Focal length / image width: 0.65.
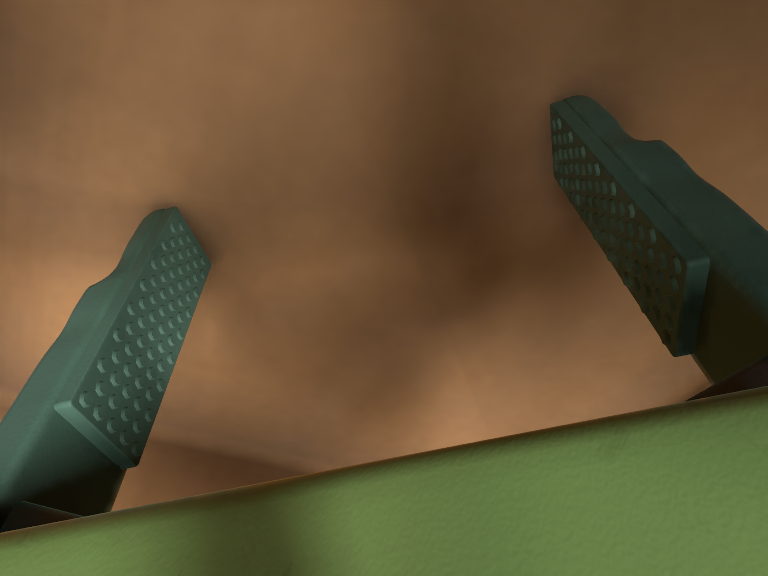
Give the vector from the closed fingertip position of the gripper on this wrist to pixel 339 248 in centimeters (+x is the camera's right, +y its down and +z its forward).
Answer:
(-0.8, 1.5, 1.3)

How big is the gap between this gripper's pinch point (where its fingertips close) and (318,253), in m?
0.03

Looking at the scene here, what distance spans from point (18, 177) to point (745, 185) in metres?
0.20

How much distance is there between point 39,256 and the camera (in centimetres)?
15.3

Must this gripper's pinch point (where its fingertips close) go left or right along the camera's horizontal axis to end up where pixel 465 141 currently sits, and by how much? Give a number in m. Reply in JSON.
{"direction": "right", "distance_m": 0.027}

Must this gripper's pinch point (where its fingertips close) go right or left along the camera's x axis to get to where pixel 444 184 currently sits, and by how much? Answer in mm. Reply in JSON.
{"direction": "right", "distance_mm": 23}

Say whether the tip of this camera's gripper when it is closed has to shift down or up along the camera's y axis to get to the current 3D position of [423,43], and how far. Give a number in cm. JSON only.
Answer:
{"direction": "up", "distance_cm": 3.1}

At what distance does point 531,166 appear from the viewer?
14.2 centimetres

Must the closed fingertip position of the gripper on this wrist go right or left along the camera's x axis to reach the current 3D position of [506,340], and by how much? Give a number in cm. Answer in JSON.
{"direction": "right", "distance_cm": 5.0}

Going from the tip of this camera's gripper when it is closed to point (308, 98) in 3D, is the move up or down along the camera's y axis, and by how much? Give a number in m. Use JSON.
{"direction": "up", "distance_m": 0.020}

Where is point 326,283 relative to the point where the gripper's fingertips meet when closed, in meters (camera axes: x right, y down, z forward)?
(-0.013, 0.026, 0.021)

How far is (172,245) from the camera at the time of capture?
5.36 inches

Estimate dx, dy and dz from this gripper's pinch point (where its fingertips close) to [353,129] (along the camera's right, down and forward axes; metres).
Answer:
(-0.003, -0.014, -0.011)

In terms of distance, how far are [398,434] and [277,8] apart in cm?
16.7

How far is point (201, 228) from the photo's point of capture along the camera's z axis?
15.0 cm

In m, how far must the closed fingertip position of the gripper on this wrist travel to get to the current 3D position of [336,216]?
0.01

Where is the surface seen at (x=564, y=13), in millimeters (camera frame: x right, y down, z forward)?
(42, -64, 117)

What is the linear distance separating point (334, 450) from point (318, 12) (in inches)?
6.83

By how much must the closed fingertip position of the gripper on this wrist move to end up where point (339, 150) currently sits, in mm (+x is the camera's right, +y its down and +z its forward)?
(-7, -10, -7)

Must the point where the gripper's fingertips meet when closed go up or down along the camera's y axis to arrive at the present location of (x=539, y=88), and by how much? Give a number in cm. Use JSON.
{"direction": "up", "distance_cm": 2.3}
